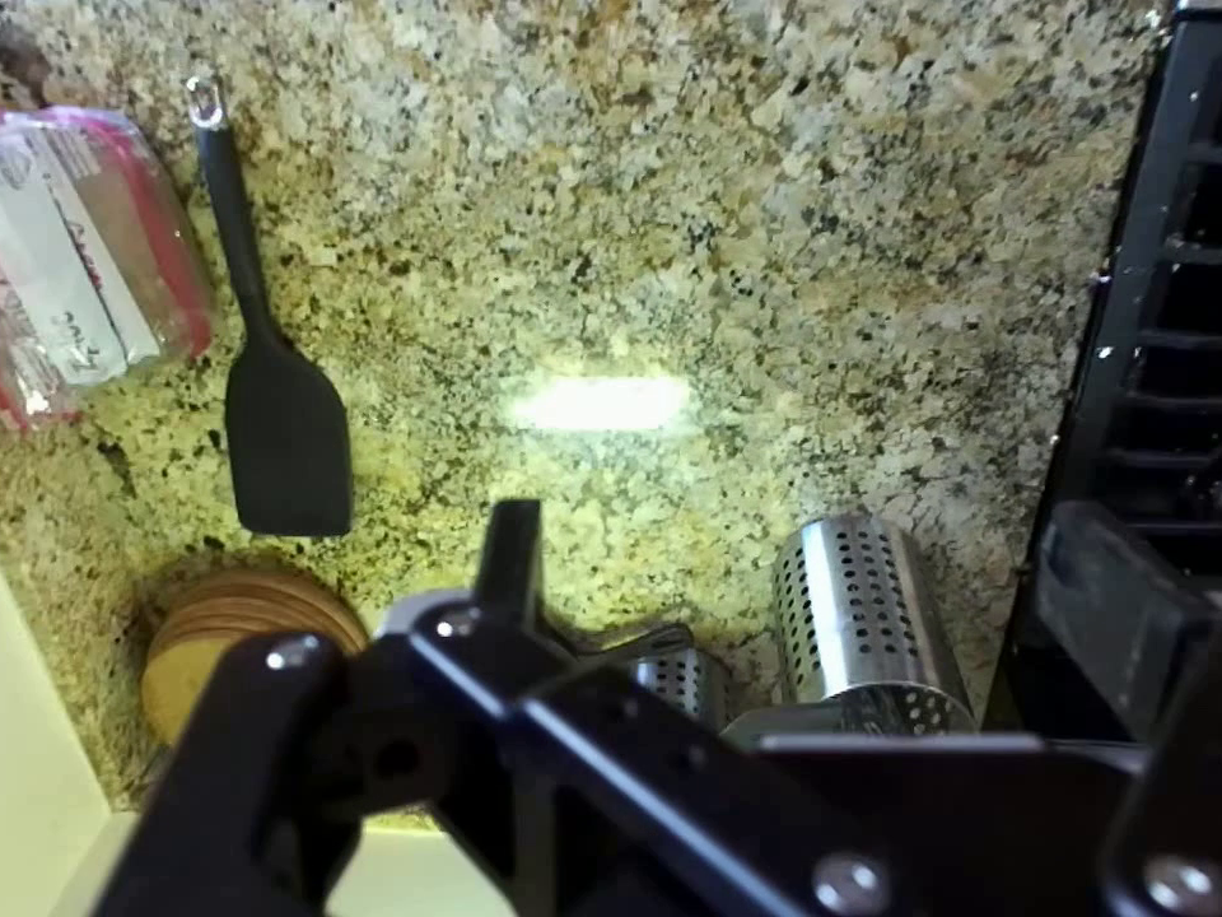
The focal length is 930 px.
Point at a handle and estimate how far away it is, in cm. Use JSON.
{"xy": [206, 112], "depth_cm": 59.7}
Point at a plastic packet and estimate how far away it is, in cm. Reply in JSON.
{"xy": [21, 199], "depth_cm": 56.4}
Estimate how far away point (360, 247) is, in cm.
64.4
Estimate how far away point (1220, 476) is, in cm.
67.1
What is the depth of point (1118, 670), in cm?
13.7
